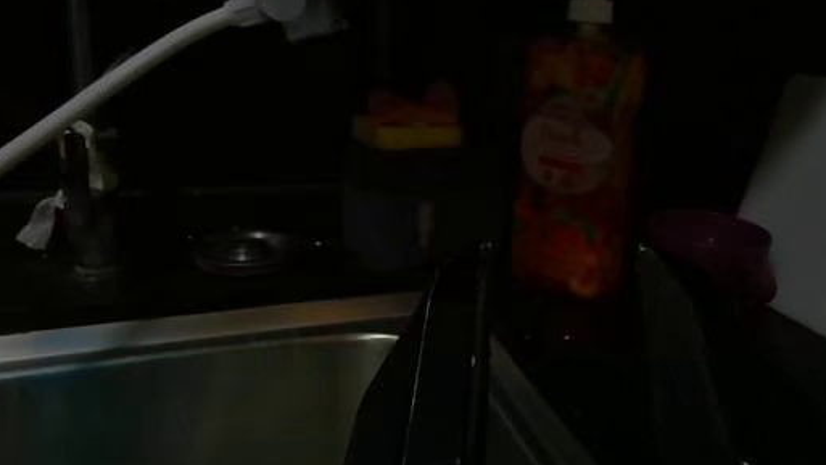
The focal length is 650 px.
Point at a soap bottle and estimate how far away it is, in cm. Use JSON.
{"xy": [585, 81], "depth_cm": 47.9}
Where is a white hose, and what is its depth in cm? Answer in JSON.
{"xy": [163, 49], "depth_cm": 36.3}
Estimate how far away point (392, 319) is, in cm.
50.2
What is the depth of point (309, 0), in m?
0.386
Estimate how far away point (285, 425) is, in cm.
47.9
